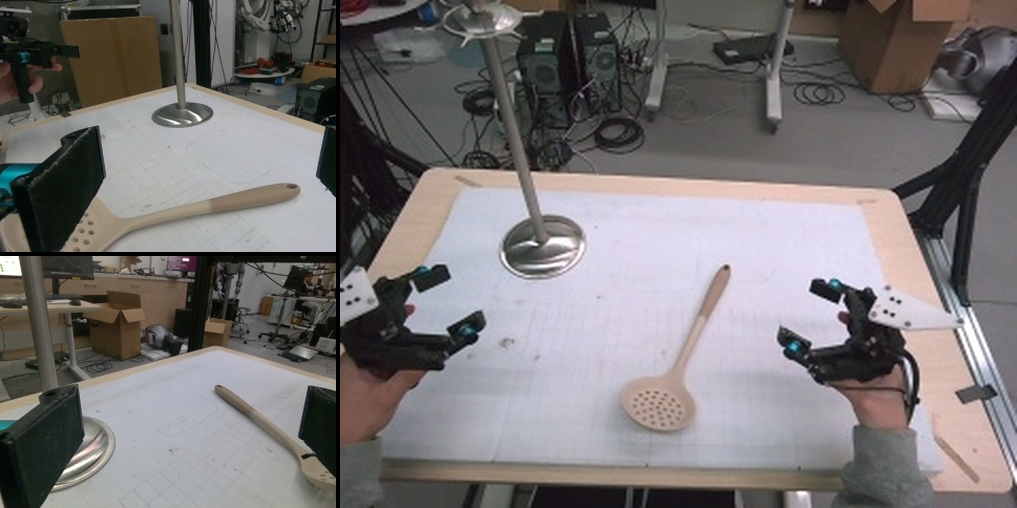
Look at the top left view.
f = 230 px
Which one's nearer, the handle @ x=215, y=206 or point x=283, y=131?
handle @ x=215, y=206
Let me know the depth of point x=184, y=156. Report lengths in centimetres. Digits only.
39
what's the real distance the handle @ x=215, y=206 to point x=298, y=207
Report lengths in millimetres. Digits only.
99
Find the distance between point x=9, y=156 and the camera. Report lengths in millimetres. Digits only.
458
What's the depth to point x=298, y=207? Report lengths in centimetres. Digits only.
26
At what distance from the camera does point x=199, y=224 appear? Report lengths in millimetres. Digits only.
259
